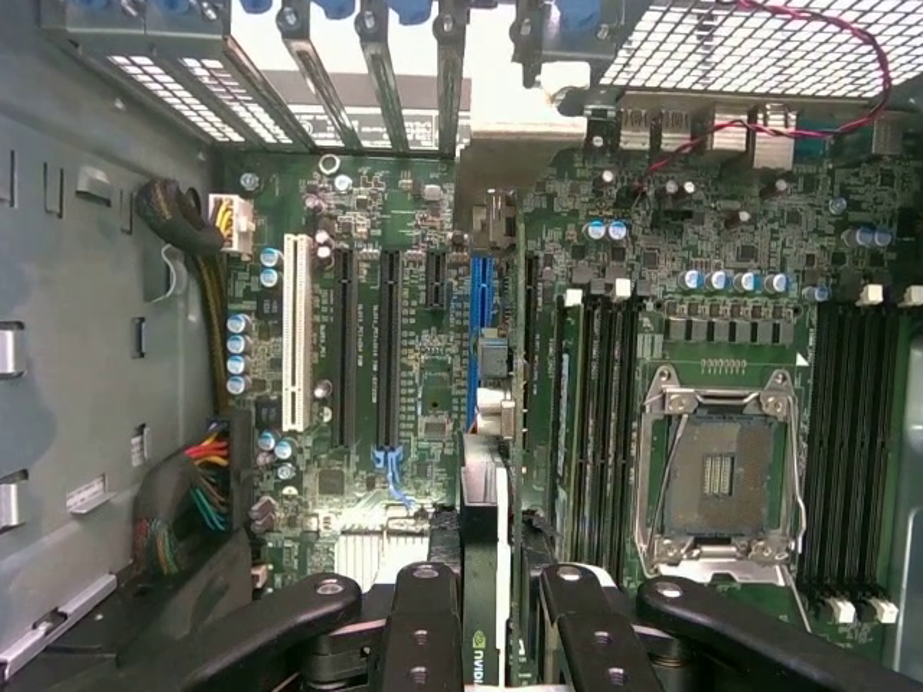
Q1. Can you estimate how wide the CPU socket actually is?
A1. 7.9 centimetres

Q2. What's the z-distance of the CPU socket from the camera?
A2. 26.9 centimetres

